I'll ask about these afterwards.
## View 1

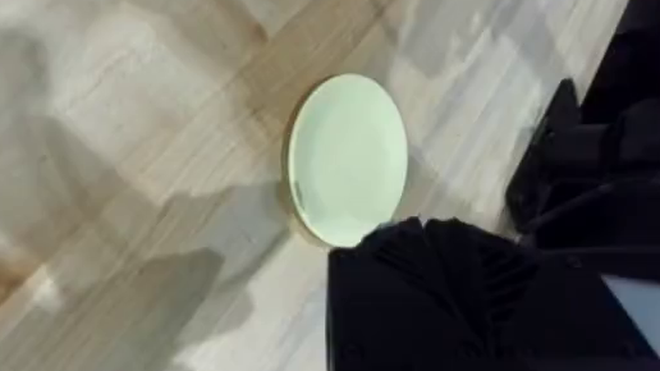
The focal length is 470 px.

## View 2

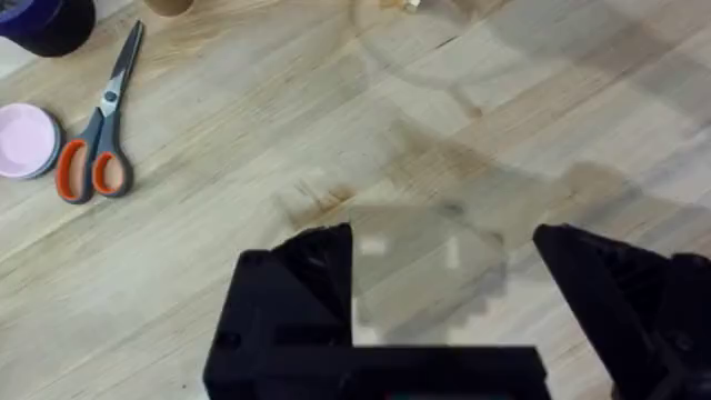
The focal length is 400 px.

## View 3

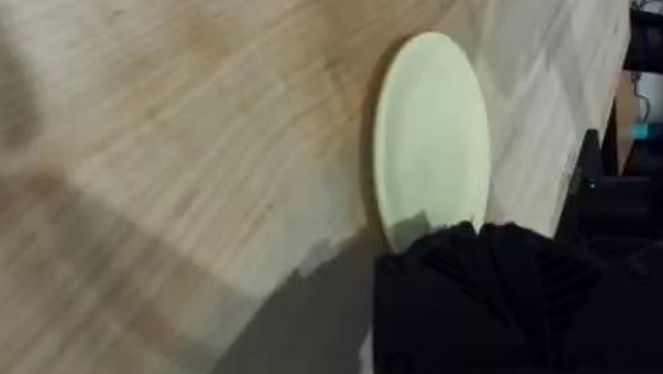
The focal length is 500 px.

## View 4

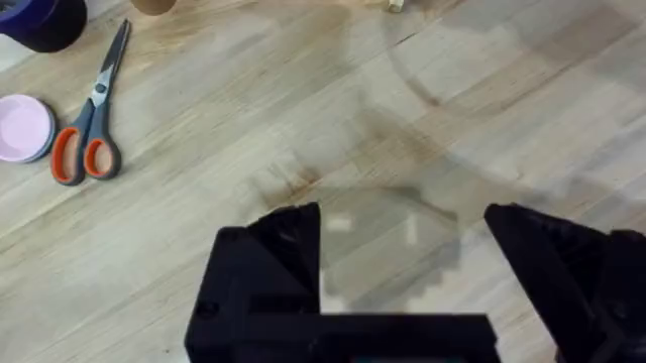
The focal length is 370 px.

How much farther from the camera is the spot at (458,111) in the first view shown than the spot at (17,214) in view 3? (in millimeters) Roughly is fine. 319 mm.
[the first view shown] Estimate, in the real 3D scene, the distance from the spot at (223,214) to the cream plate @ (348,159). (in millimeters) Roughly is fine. 100 mm.
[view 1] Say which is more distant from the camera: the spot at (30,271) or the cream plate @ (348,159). The cream plate @ (348,159).
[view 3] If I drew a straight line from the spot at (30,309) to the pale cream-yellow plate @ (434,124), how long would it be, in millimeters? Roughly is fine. 176 mm.
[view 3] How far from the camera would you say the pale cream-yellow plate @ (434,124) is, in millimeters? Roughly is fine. 230 mm.
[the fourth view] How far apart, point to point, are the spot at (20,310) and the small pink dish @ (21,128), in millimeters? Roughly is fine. 210 mm.
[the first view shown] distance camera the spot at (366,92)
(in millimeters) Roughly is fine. 320 mm.
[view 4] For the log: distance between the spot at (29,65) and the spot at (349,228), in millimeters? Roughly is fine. 439 mm.
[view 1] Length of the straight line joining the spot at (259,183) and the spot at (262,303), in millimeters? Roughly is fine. 72 mm.
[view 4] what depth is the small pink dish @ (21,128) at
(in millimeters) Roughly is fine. 431 mm.
